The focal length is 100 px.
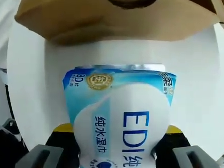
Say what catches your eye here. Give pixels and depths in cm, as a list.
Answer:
- box (110, 10): 5.4 cm
- handle cut-out (128, 0): 4.7 cm
- bare table (46, 80): 13.1 cm

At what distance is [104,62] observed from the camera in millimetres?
128

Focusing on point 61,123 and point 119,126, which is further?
point 61,123

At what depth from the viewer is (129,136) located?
0.208 feet

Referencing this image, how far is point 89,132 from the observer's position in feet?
0.222

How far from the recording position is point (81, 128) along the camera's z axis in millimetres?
69

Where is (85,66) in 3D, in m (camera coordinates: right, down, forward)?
(-0.032, -0.021, 0.122)

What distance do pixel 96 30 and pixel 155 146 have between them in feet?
0.364

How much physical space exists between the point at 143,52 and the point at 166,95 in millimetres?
79

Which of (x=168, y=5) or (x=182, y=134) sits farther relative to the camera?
(x=182, y=134)

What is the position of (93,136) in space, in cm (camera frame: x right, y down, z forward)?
(-1.3, 3.7, 6.7)

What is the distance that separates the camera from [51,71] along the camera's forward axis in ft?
0.425

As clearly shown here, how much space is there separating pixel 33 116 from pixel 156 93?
190 millimetres

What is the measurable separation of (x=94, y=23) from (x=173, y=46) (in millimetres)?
118

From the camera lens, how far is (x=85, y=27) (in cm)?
7.9

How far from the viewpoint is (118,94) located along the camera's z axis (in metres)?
0.064

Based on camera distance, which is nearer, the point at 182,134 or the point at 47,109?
the point at 182,134

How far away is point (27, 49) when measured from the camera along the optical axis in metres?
0.124
